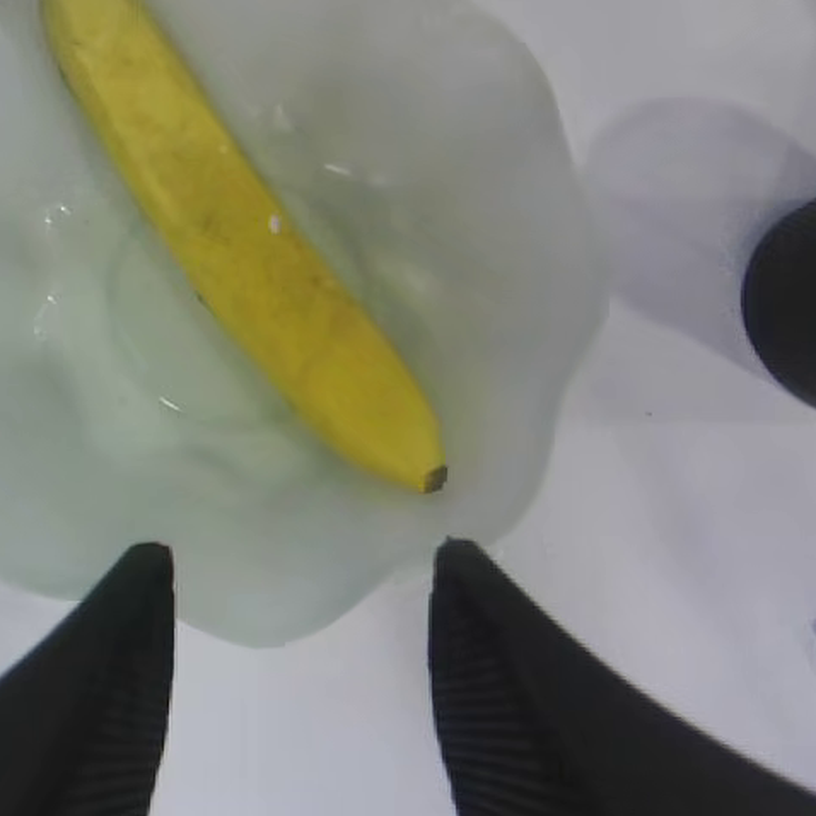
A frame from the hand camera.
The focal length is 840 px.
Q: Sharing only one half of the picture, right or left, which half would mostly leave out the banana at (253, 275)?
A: right
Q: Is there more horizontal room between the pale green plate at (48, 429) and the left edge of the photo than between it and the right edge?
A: no
